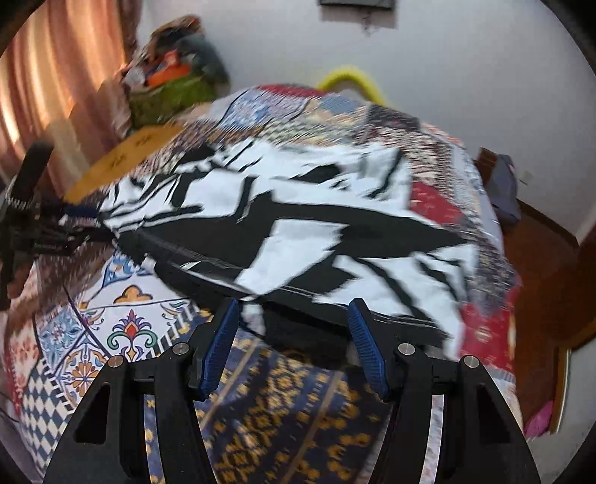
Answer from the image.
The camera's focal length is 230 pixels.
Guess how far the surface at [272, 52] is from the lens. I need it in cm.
Roughly 109.9 centimetres.
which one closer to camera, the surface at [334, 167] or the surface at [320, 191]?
The surface at [320, 191].
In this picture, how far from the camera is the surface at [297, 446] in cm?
Roughly 11.6 centimetres.
